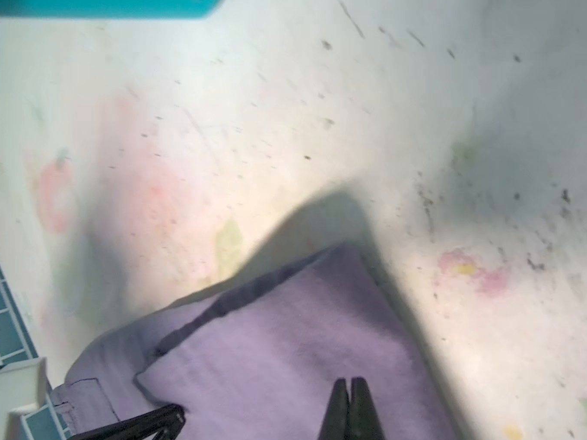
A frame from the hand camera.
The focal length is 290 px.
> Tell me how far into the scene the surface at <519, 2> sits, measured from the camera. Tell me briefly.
Looking through the camera, the surface at <519, 2> is about 8.6 cm away.
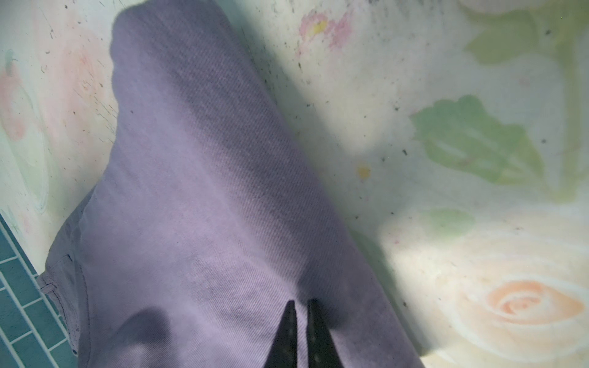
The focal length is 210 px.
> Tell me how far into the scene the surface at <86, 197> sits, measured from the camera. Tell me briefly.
Looking through the camera, the surface at <86, 197> is about 26.4 cm away.
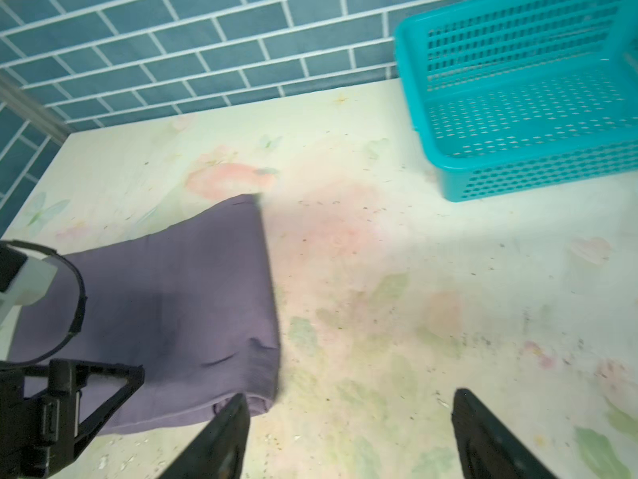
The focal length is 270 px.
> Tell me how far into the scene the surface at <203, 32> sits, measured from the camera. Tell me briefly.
Looking through the camera, the surface at <203, 32> is about 49.7 cm away.
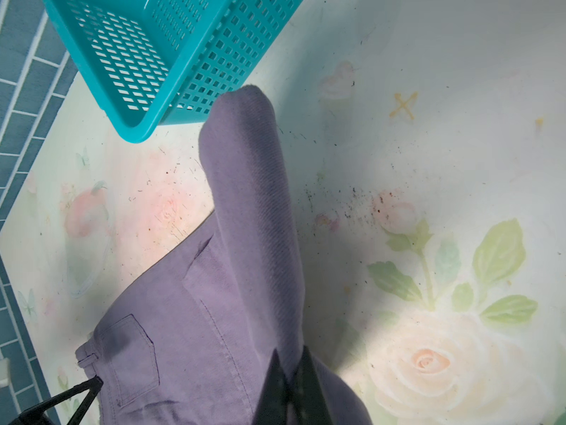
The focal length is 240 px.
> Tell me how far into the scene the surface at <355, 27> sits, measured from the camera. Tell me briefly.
Looking through the camera, the surface at <355, 27> is about 23.1 cm away.
